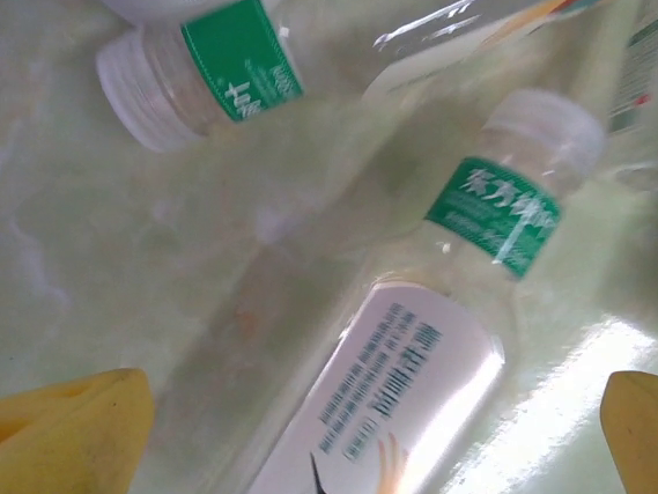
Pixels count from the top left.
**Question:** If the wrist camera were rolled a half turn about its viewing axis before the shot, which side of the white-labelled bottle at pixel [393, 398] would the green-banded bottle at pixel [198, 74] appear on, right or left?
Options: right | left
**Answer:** right

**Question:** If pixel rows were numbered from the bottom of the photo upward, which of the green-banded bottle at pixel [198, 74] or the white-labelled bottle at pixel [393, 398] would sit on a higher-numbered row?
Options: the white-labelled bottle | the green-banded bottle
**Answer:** the green-banded bottle

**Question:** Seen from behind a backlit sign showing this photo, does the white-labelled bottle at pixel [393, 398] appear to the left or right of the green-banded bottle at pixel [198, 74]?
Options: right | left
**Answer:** left

